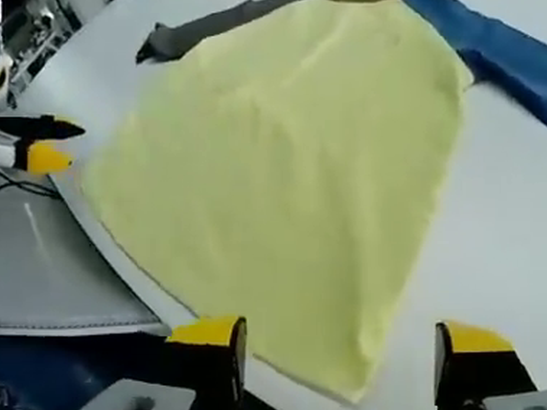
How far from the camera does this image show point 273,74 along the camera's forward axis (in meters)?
0.285

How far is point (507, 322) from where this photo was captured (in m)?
0.118

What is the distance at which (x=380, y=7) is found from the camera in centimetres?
28.9

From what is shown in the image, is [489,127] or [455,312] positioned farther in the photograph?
[489,127]

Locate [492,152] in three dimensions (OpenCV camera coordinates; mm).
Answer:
(146, -34, 165)

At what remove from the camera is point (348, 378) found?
0.139 metres

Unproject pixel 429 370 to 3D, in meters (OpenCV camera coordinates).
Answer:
(0.074, 0.087, 0.125)

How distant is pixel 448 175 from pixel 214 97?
0.238 m

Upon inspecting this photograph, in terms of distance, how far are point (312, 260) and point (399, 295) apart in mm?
55

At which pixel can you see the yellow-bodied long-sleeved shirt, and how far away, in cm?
(292, 152), 22.6 cm

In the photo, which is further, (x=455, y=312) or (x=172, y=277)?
(x=172, y=277)

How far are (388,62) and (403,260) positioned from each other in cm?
18.0

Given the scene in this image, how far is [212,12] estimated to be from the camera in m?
0.462

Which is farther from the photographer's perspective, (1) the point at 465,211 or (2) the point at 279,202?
(2) the point at 279,202

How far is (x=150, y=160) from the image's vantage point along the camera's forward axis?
29.0 cm

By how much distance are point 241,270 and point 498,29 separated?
33.7 cm

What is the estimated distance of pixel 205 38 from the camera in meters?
0.398

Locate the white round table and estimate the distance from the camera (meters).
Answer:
(539, 224), 0.131 meters

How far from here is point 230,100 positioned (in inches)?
11.38
